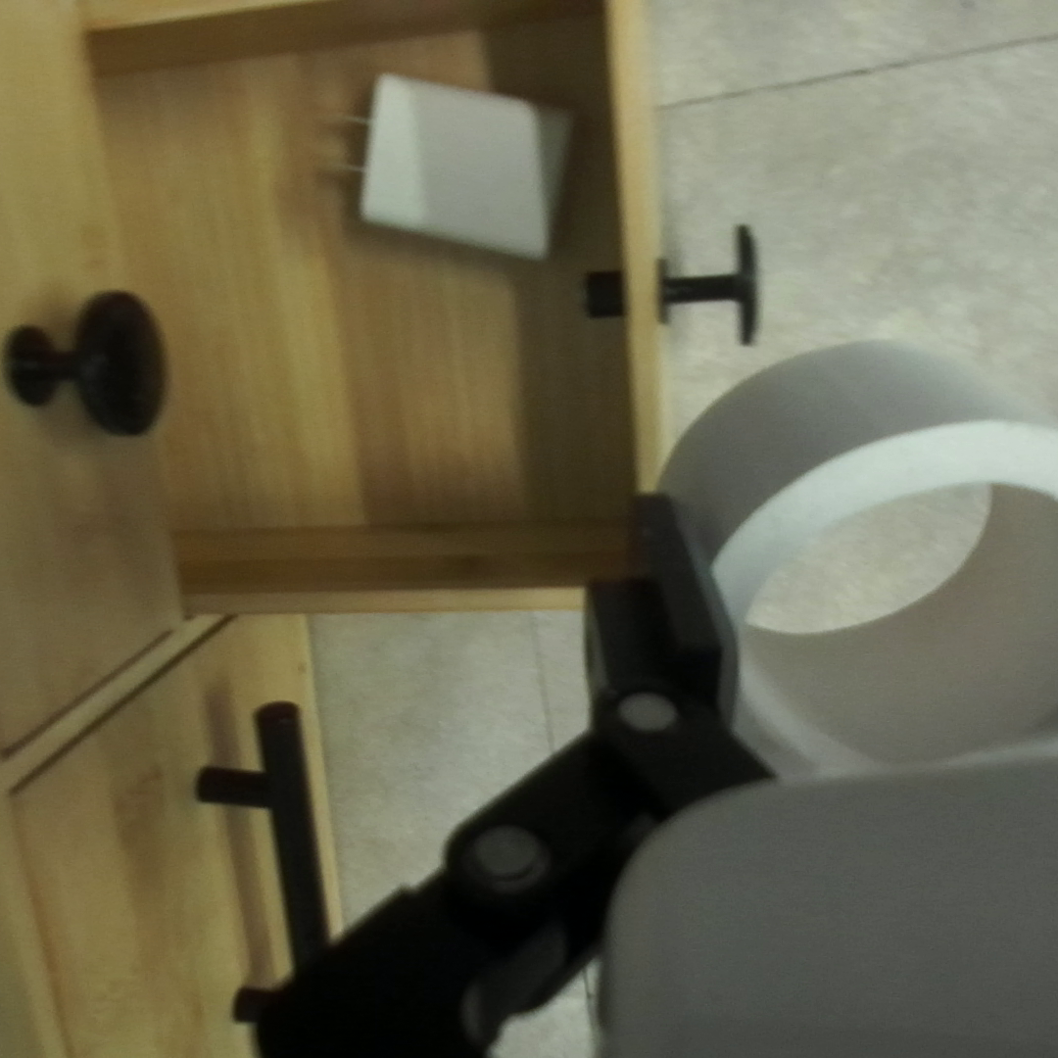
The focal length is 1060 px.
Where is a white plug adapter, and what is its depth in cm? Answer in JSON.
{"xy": [467, 168], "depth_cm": 27.9}
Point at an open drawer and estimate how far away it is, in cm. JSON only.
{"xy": [379, 392], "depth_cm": 32.4}
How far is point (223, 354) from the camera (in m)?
0.327
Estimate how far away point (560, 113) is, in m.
0.275
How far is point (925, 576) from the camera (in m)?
0.327
